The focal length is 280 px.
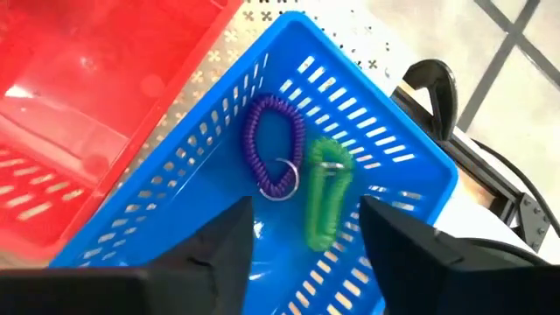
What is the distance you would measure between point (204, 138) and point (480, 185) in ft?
1.219

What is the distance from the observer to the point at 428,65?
1.083 feet

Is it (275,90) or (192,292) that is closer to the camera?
(192,292)

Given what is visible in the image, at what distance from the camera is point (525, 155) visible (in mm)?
1334

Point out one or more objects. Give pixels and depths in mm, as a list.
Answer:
- blue basket (175, 201): 147 mm

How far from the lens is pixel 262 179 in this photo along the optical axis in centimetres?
15.4

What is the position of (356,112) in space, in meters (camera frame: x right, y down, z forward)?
(0.035, -0.022, 0.140)

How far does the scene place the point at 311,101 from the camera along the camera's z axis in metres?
0.151

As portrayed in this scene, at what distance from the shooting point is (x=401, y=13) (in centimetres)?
115.9

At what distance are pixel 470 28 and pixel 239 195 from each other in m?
1.523

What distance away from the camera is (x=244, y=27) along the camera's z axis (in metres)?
0.162

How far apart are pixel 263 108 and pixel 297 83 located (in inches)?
0.93

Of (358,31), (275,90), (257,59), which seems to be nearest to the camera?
(257,59)

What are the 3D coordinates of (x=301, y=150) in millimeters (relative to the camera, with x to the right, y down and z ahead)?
(9, -4, 160)

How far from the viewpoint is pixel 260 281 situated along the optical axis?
160mm

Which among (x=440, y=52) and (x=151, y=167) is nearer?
(x=151, y=167)

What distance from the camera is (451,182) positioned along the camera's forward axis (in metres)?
0.133
